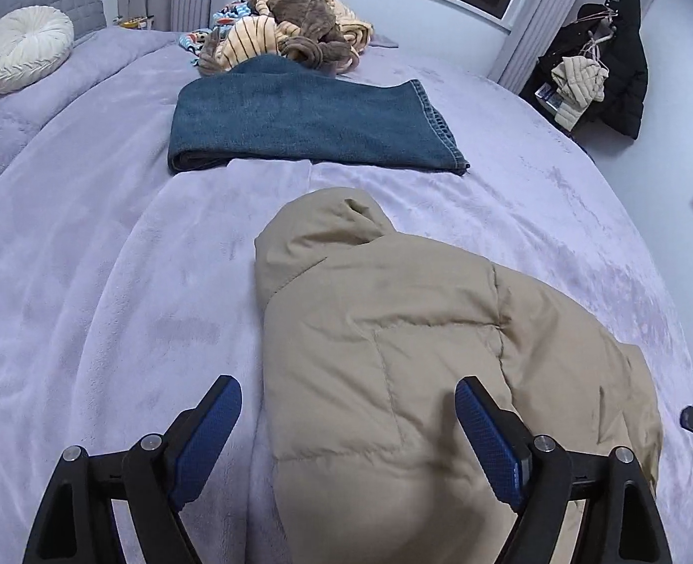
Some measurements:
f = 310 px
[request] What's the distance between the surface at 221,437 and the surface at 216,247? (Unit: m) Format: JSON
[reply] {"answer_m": 0.216}
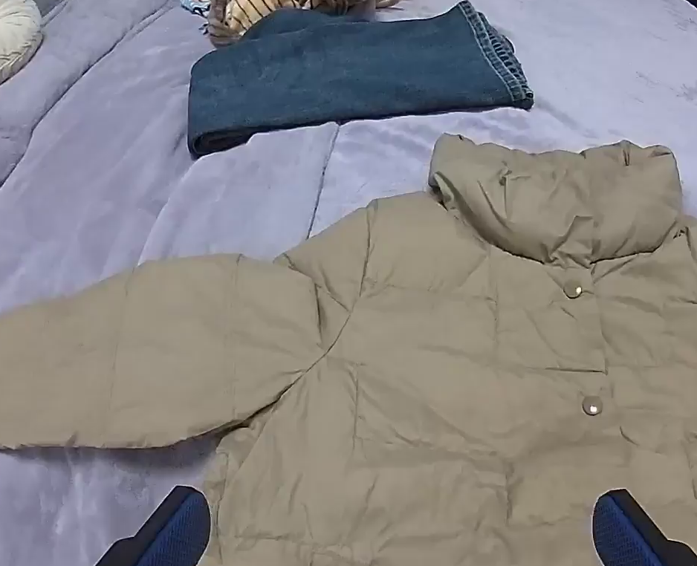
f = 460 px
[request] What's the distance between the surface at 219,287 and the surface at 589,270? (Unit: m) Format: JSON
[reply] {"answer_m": 0.320}
